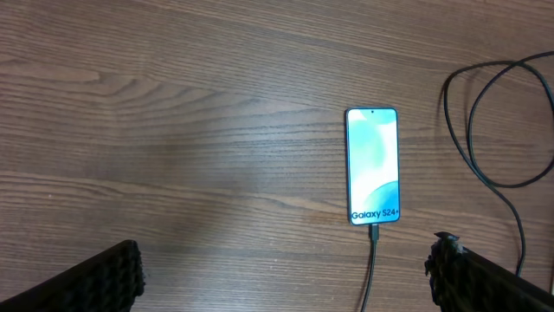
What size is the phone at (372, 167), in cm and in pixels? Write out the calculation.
True size: about 15.6 cm
Edges: (370, 108), (374, 223)
Size in the image = sqrt((374 - 370)^2 + (223 - 108)^2) = 115 px
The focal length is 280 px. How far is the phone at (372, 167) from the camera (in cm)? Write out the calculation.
Depth = focal length * true size / size in the image = 280 * 15.6 / 115 = 38.0 cm
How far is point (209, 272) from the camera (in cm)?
35.0
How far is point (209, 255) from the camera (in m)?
0.349
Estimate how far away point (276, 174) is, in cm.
36.5
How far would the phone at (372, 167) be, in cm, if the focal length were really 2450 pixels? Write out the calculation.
Depth = focal length * true size / size in the image = 2450 * 15.6 / 115 = 332.3 cm
